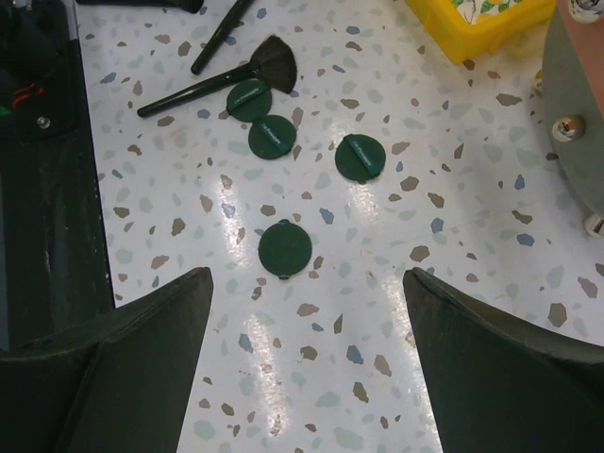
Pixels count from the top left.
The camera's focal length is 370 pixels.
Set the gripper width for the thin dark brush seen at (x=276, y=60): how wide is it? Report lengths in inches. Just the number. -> 2.2
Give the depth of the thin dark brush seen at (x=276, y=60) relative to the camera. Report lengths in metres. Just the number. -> 0.412
